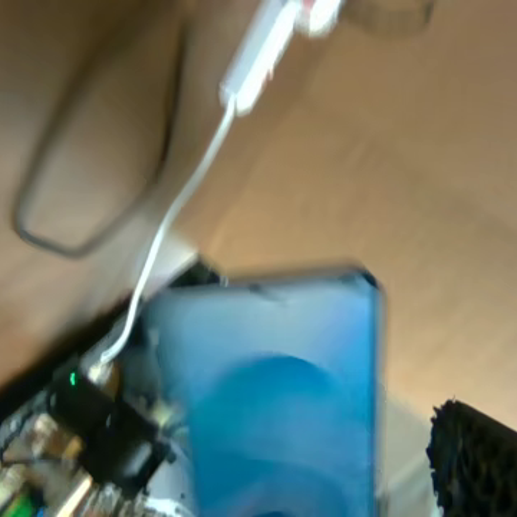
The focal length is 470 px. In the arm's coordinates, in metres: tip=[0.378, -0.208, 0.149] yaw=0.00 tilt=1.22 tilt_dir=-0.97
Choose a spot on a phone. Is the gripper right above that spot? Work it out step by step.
Phone: pixel (266, 343)
Spot straight below the gripper: left of the image
Error right in the image ≈ 0.029 m
Error up in the image ≈ -0.068 m
Image right, in the arm's axes = (cos(yaw), sin(yaw)) = (cos(0.00), sin(0.00)) = (1.000, 0.000)
Image up, in the arm's axes = (-sin(yaw), cos(yaw)) = (0.000, 1.000)
Move = error right × image right + error up × image up = 0.029 × (1.000, 0.000) + (-0.068) × (0.000, 1.000) = (0.029, -0.068) m
New position = tip + move = (0.378, -0.208) + (0.029, -0.068) = (0.407, -0.276) m
Distance to move = √(0.029² + (-0.068)²) = 0.074 m
Lined up (within 0.02 m)? 0.074 ≥ 0.02, so no
